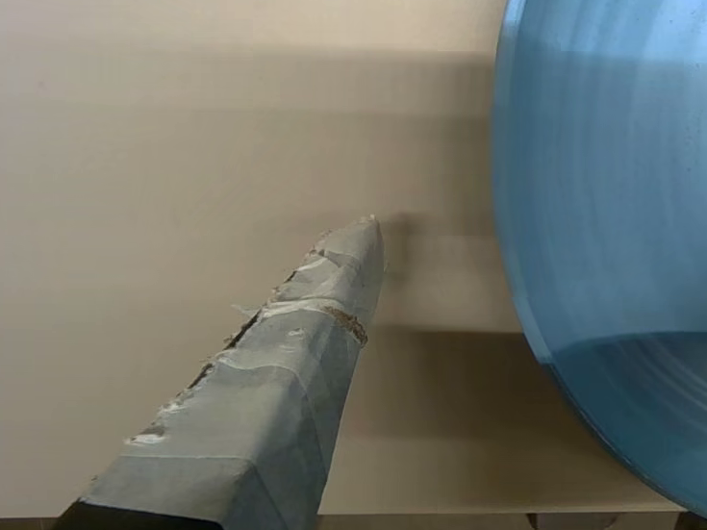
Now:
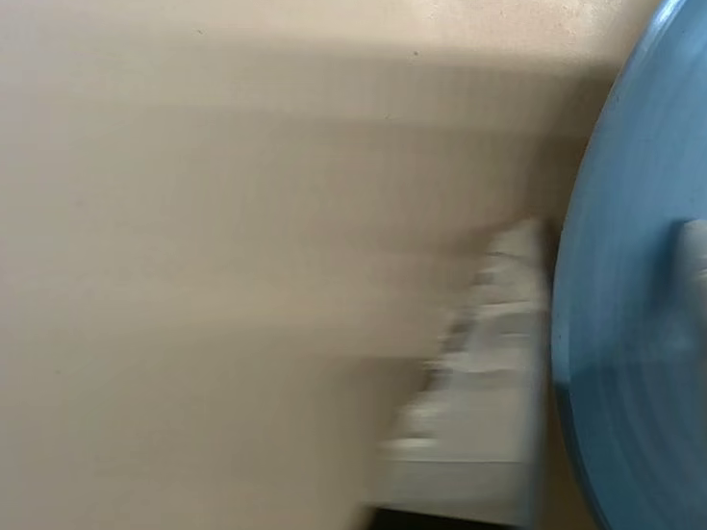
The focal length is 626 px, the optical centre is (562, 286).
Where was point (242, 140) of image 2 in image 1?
[185, 36]
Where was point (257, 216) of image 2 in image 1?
[205, 114]
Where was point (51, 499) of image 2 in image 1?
[25, 408]
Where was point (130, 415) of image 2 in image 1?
[95, 321]
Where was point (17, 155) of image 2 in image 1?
out of view
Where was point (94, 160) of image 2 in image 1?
[38, 58]
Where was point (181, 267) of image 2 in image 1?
[134, 169]
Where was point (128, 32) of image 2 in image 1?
out of view
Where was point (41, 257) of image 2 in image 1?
out of view
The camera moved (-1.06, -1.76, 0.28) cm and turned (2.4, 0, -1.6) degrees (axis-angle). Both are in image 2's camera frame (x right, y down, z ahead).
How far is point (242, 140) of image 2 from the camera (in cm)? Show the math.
Same point in image 1: (185, 36)
Lens distortion: small
Corrected for the turn = (185, 36) rotated by (-2.4, 0, 1.6) degrees = (198, 56)
Parallax in y = 56 - 140 = -84 px
Pixels from centre = 56 - 286 = -230 px
Depth = (focal length * move down - pixels from centre * move ahead) / parallax = (626 * (-1.76) - (-230) * 0.28) / (-84) = (-1101.76 - (-64.4)) / (-84) = -1037.36 / (-84) = 12.3 cm
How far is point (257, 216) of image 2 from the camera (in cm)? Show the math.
Same point in image 1: (205, 114)
Lens distortion: small
Corrected for the turn = (205, 114) rotated by (-2.4, 0, 1.6) degrees = (213, 132)
Parallax in y = 132 - 216 = -84 px
Pixels from centre = 132 - 286 = -154 px
Depth = (focal length * move down - pixels from centre * move ahead) / parallax = (626 * (-1.76) - (-154) * 0.28) / (-84) = (-1101.76 - (-43.12)) / (-84) = -1058.64 / (-84) = 12.6 cm
